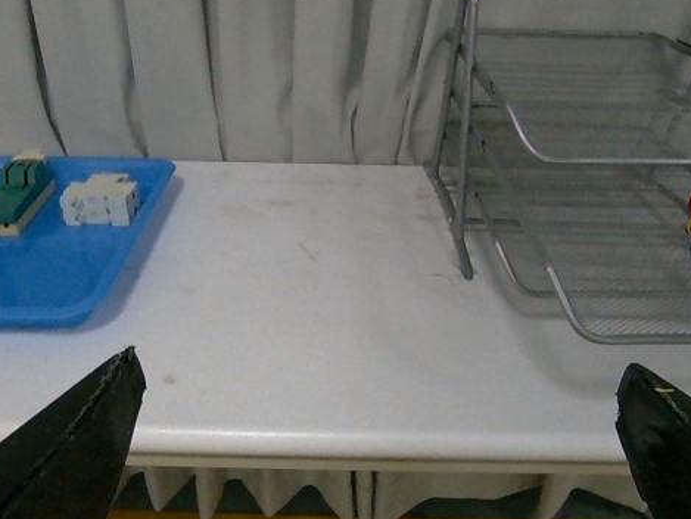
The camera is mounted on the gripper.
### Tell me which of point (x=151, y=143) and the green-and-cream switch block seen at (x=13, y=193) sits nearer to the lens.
the green-and-cream switch block seen at (x=13, y=193)

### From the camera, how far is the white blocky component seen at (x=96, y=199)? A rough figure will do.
approximately 63 centimetres

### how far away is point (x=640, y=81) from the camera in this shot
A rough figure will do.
approximately 70 centimetres

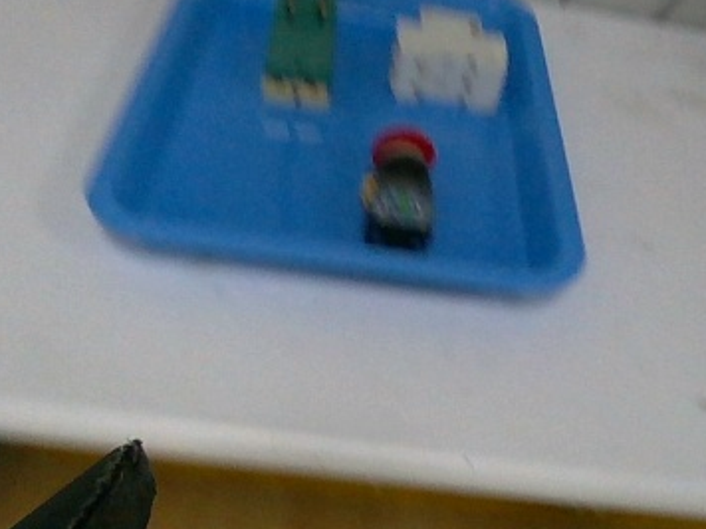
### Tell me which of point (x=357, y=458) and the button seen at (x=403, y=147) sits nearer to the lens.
point (x=357, y=458)

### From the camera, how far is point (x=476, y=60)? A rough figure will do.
approximately 54 centimetres

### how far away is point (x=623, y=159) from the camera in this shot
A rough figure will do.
approximately 55 centimetres

